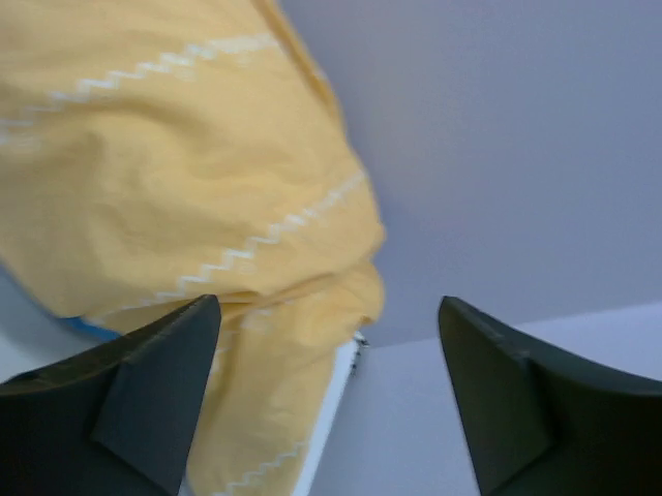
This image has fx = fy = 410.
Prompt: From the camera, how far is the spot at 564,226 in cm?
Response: 52.1cm

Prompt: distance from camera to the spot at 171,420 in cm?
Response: 10.6cm

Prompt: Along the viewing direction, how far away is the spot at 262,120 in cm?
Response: 28.7cm

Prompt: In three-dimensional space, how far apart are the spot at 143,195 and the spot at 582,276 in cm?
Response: 55.7cm

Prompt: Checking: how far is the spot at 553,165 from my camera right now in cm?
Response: 48.5cm

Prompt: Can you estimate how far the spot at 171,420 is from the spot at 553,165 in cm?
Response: 51.1cm

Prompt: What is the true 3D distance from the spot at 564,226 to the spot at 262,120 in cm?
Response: 42.7cm

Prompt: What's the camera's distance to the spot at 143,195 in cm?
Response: 23.4cm

